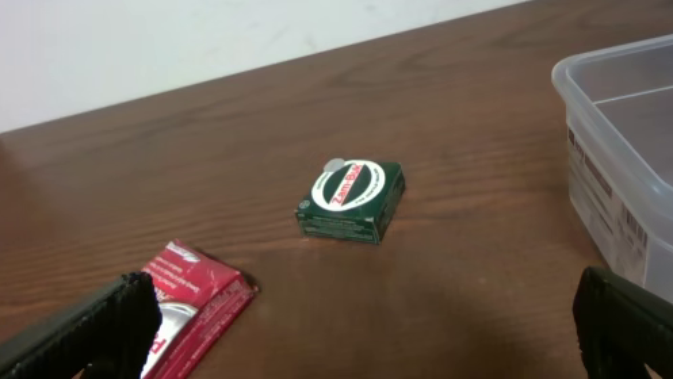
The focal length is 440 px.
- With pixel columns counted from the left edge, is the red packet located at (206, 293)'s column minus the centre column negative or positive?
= negative
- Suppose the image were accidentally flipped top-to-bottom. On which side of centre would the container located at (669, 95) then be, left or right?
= right
